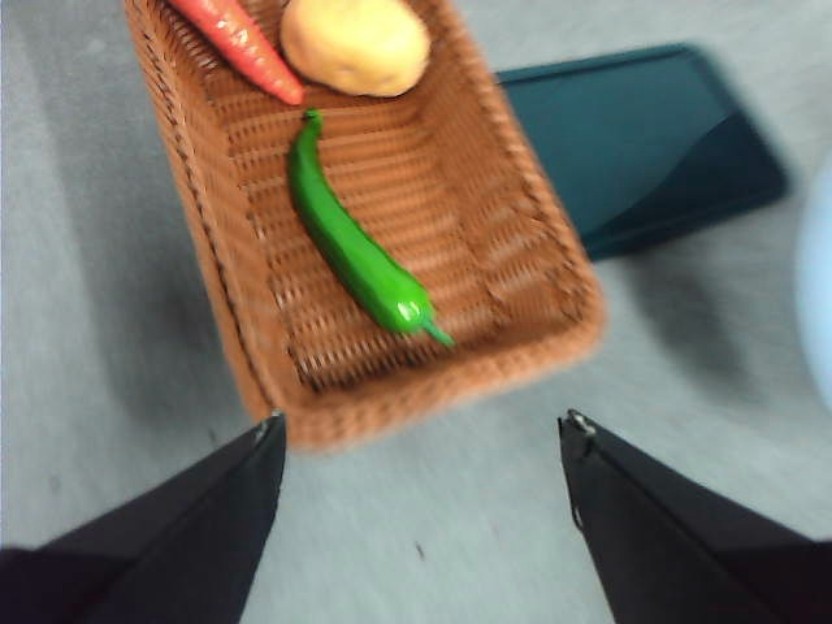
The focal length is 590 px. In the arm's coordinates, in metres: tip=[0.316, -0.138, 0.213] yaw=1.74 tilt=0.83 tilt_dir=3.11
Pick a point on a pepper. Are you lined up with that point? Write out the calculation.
Pepper: pixel (391, 295)
Where the gripper would land, going straight down: (344, 529)
Offset right in the image ≈ 0.014 m
Offset up in the image ≈ 0.113 m
Image right, in the arm's axes = (cos(yaw), sin(yaw)) = (cos(1.74), sin(1.74)) = (-0.168, 0.986)
Image up, in the arm's axes = (-sin(yaw), cos(yaw)) = (-0.986, -0.168)
Move = offset right × image right + offset up × image up = 0.014 × (-0.168, 0.986) + 0.113 × (-0.986, -0.168) = (-0.114, -0.005) m
New position = tip + move = (0.316, -0.138) + (-0.114, -0.005) = (0.202, -0.143) m
Distance to move = √((-0.114)² + (-0.005)²) = 0.114 m
Lined up (within 0.02 m)? 0.114 ≥ 0.02, so no
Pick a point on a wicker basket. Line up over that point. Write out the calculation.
Wicker basket: pixel (432, 165)
Where the gripper would land, going straight down: (344, 529)
Offset right in the image ≈ 0.044 m
Offset up in the image ≈ 0.228 m
Image right, in the arm's axes = (cos(yaw), sin(yaw)) = (cos(1.74), sin(1.74)) = (-0.168, 0.986)
Image up, in the arm's axes = (-sin(yaw), cos(yaw)) = (-0.986, -0.168)
Move = offset right × image right + offset up × image up = 0.044 × (-0.168, 0.986) + 0.228 × (-0.986, -0.168) = (-0.232, 0.005) m
New position = tip + move = (0.316, -0.138) + (-0.232, 0.005) = (0.084, -0.133) m
Distance to move = √((-0.232)² + 0.005²) = 0.232 m
Lined up before the move (within 0.02 m)? 0.232 ≥ 0.02, so no
